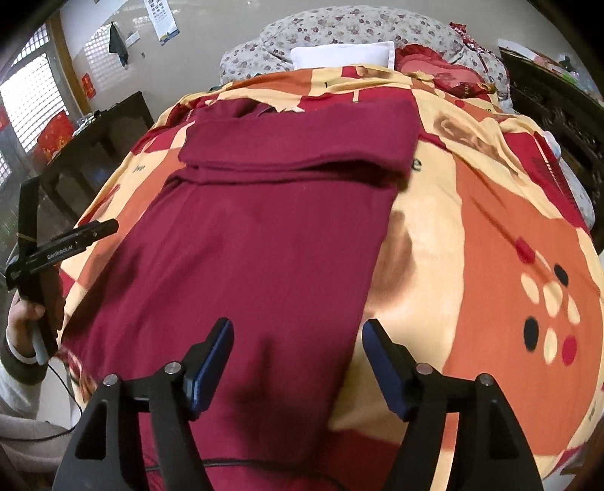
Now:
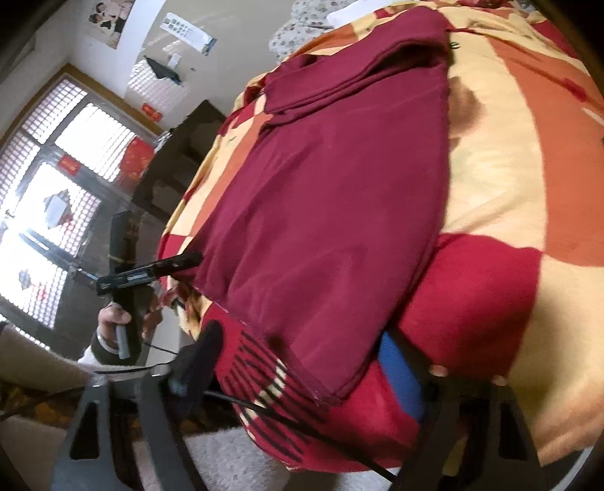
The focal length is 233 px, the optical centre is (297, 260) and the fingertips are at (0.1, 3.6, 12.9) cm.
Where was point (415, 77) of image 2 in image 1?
[355, 198]
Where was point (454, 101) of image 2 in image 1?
[386, 250]
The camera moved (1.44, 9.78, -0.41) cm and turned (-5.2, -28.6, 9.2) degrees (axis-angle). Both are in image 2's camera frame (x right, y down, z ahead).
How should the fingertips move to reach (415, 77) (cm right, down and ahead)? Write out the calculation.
Match in image 1: (355, 198)
Lens distortion: too large to triangulate
Depth ≈ 16.2 cm
Right of the camera ≈ 12.3 cm
Down from the camera ≈ -19.1 cm
From the fingertips = (right, down, depth) - fingertips = (12.3, -19.1, 16.2) - (0.1, 3.6, 12.9) = (12.2, -22.7, 3.3) cm
Between the fingers? no
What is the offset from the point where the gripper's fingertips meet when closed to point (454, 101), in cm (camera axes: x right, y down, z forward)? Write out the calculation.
Match in image 1: (386, 250)
Lens distortion: too large to triangulate
Depth ≈ 13.4 cm
Right of the camera ≈ 13.9 cm
Down from the camera ≈ -14.2 cm
From the fingertips = (right, down, depth) - fingertips = (13.9, -14.2, 13.4) - (0.1, 3.6, 12.9) = (13.8, -17.8, 0.5) cm
Between the fingers? no
